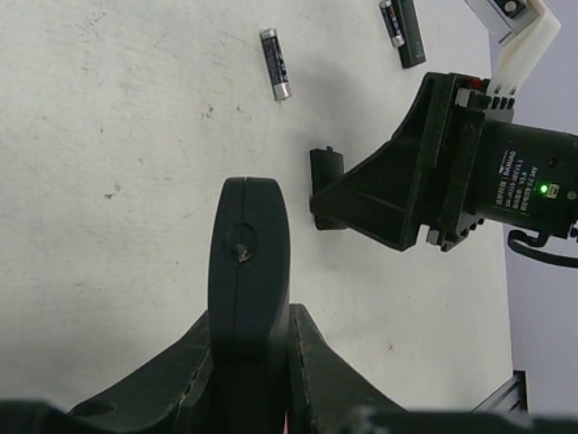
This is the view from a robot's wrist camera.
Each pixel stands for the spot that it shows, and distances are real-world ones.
distance from pixel (x=126, y=21) to pixel (x=37, y=51): 2.1 inches
pixel (x=229, y=266) depth: 3.3 inches
estimated depth of pixel (x=126, y=21): 9.6 inches
deeper of pixel (x=398, y=73) and pixel (x=37, y=51): pixel (x=398, y=73)
pixel (x=128, y=247) z distance from camera: 9.0 inches
greater camera distance (pixel (x=485, y=279), pixel (x=527, y=0)): pixel (x=485, y=279)
pixel (x=128, y=247) to pixel (x=527, y=0) dist: 9.3 inches
